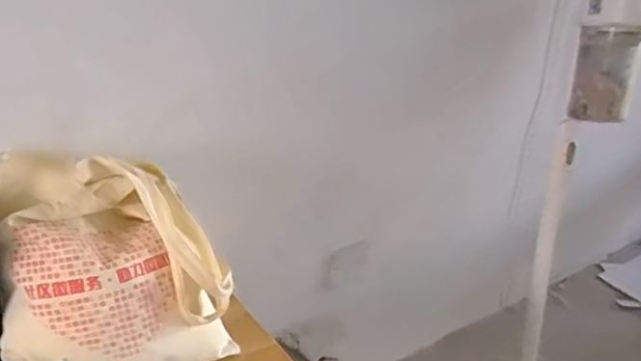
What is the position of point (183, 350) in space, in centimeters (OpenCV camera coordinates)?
(-16.2, 20.1, 66.3)

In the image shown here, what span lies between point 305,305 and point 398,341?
8.47 inches

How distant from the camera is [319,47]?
114.7cm

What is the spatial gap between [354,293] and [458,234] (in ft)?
0.821

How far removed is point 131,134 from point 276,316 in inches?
19.88

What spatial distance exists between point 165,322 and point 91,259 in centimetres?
11.3

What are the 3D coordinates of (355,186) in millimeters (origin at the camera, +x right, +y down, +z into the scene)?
(68, 15, 1207)

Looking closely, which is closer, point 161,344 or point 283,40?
point 161,344

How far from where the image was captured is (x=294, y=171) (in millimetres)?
1230

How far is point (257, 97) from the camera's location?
1.191 m

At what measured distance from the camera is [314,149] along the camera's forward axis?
3.936 feet

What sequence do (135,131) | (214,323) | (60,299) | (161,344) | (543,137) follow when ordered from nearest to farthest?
(60,299) < (161,344) < (214,323) < (543,137) < (135,131)

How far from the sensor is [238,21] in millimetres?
1189

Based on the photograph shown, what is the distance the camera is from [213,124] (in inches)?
48.06

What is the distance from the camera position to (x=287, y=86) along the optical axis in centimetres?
117.1

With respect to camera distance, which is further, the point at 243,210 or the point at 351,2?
the point at 243,210

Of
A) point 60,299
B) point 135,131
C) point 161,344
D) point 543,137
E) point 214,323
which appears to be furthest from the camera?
point 135,131

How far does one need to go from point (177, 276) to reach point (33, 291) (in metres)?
0.153

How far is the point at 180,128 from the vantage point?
4.044 feet

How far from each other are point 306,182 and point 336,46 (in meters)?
0.278

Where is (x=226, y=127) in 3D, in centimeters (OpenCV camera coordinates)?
(-19.9, -10.8, 121.8)

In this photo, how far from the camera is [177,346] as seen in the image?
65.7cm

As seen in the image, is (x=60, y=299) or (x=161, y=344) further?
(x=161, y=344)
